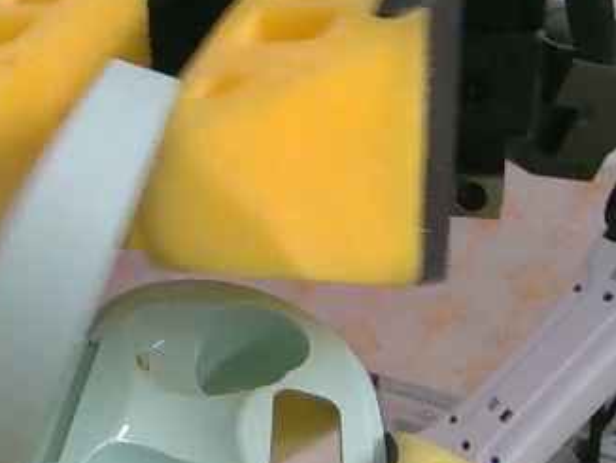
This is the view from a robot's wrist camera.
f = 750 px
**Which sits further from the lens, point <475, 116> or point <259, 373>?
a) point <475, 116>
b) point <259, 373>**
a) point <475, 116>

**What distance separates point <599, 142> from the camera?
a) 0.261 meters
b) 0.122 meters
c) 0.559 meters
d) 1.197 meters**
a) 0.261 meters

**Distance of point <337, 365> relative to point <341, 188>?
a) 0.026 meters
b) 0.055 meters
c) 0.238 meters
d) 0.114 meters**
a) 0.026 meters

**Next: depth of point <513, 59> minus depth of point <341, 188>.
a) 0.380 meters
b) 0.056 meters
c) 0.106 meters
d) 0.200 meters**
b) 0.056 meters

**Estimate how far from the lens point <337, 365> is.
a) 0.099 meters
b) 0.202 meters
c) 0.048 meters
d) 0.023 meters**
a) 0.099 meters

